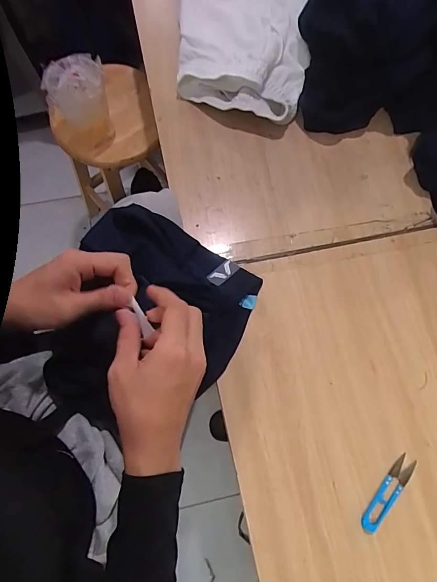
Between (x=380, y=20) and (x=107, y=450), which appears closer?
(x=107, y=450)

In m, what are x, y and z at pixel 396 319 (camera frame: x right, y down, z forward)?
(0.291, 0.046, 0.613)

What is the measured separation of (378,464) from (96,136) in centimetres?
92.0

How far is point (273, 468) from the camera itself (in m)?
0.552

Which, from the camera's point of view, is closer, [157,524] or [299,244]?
[157,524]

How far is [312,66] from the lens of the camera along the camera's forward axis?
712 mm

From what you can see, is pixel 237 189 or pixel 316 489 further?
pixel 237 189

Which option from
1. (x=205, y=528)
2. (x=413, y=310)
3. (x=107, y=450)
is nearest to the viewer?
(x=107, y=450)

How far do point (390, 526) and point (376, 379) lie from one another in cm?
20.4

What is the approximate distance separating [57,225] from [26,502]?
53.97 inches

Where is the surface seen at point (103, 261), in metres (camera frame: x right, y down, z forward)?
(-0.121, -0.031, 0.395)

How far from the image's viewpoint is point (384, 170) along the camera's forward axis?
0.694 metres

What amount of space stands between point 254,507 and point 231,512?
854mm

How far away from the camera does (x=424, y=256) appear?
2.135 feet

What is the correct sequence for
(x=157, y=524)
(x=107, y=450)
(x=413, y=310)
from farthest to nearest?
(x=413, y=310), (x=107, y=450), (x=157, y=524)

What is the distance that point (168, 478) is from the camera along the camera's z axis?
1.112 feet

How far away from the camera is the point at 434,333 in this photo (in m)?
0.612

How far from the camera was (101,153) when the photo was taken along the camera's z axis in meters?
0.937

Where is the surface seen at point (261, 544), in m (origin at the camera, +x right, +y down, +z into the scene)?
(0.059, 0.349, 0.515)

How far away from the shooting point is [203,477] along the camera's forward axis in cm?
128.3

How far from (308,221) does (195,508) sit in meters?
1.092

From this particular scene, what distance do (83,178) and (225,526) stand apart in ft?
4.242

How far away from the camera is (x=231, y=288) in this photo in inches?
23.98
